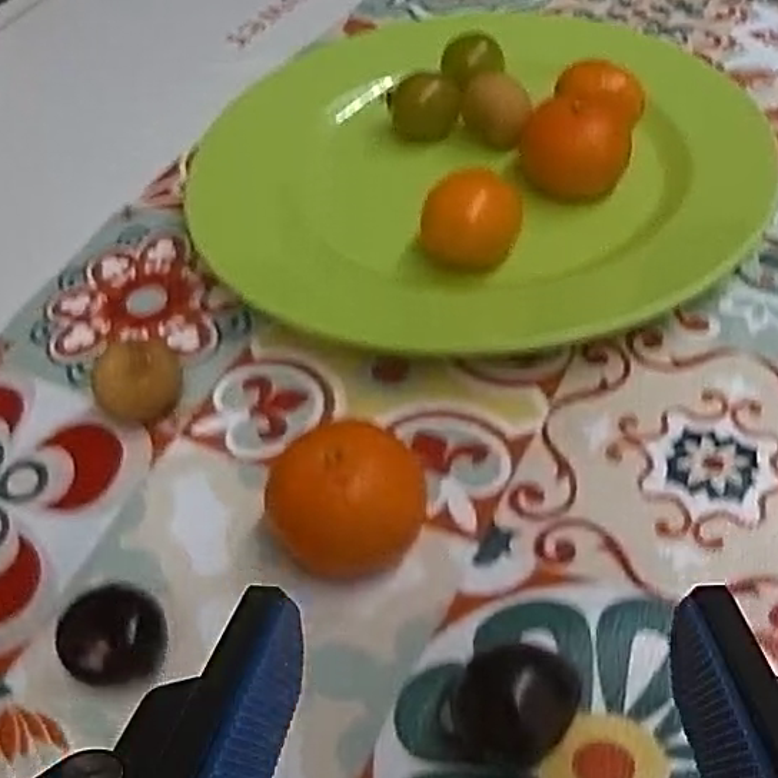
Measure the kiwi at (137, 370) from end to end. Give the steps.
Actual span ~ 2.7 cm
Endpoints: (128, 425), (144, 336)
Apparent span = sqrt((144 - 128)**2 + (425 - 336)**2) = 90 px
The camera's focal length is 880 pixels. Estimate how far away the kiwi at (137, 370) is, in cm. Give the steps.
Distance = focal length * actual span / apparent span = 880 * 2.7 / 90 = 26.4 cm
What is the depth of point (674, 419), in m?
0.249
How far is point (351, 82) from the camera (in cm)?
36.5
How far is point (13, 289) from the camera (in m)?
0.309
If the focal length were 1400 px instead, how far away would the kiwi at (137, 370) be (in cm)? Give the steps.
Distance = focal length * actual span / apparent span = 1400 * 2.7 / 90 = 42.0 cm
